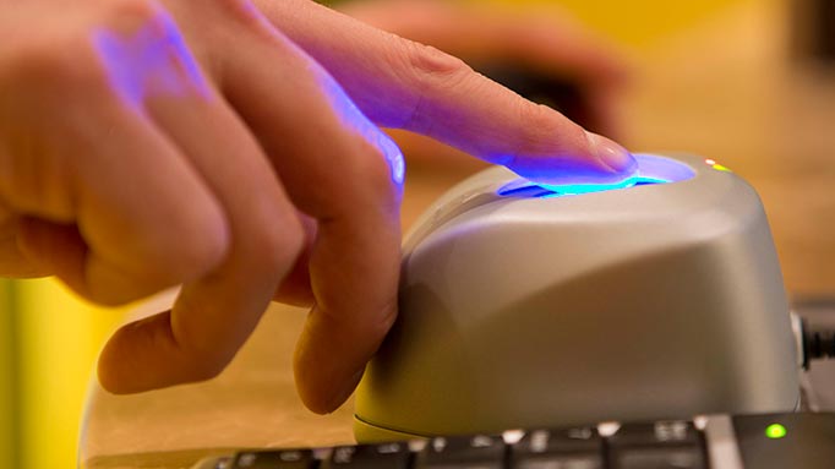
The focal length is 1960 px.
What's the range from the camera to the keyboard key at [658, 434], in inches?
12.7 in
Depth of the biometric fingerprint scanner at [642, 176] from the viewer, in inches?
14.8 in
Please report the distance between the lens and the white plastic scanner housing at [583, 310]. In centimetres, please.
34.1 cm
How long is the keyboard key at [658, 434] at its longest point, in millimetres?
15 mm
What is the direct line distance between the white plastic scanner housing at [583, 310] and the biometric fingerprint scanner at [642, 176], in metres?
0.044 m
